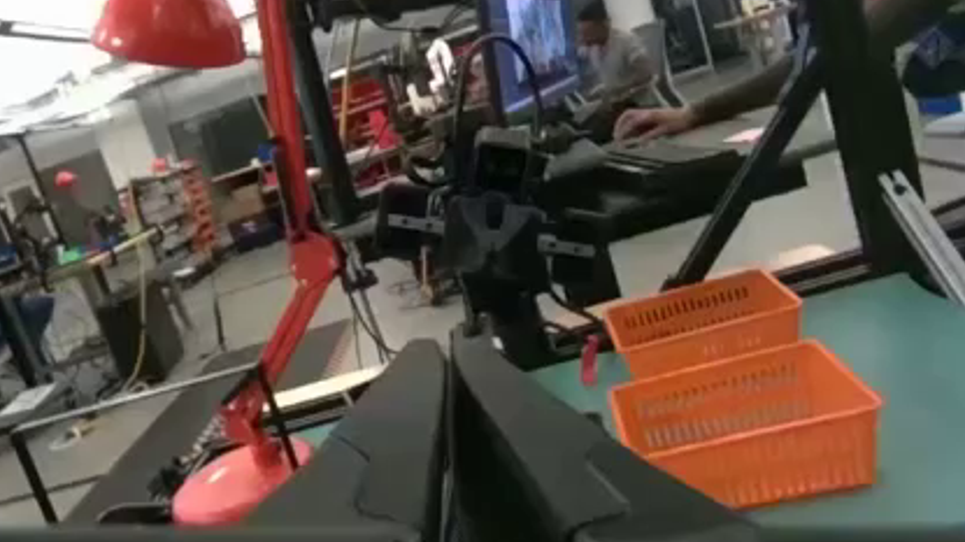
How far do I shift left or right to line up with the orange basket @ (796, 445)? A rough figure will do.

right: 9in

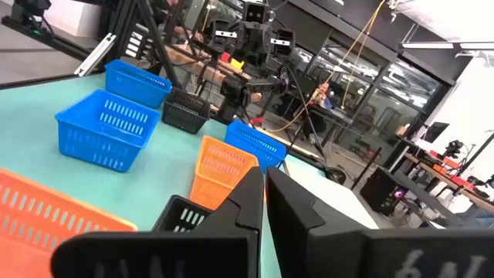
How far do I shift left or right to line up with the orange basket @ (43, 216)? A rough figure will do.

left: 7in

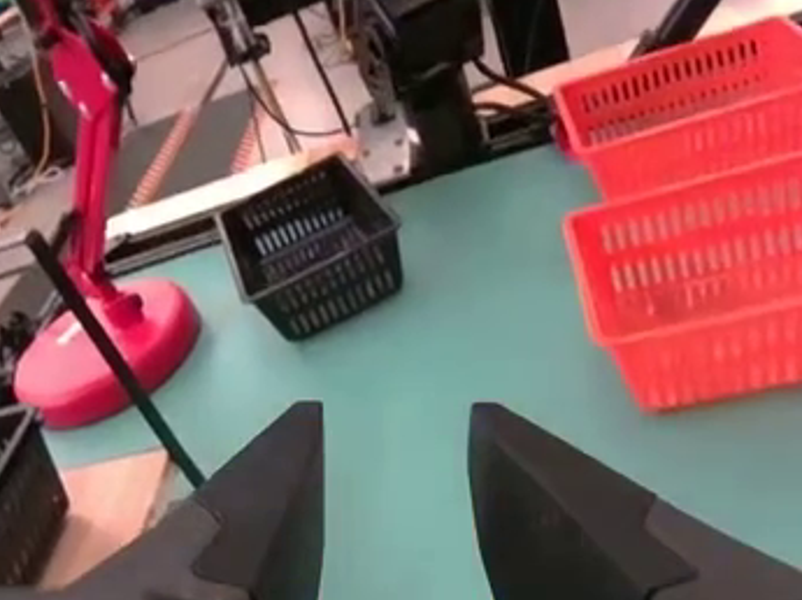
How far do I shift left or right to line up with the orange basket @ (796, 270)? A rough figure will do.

right: 9in

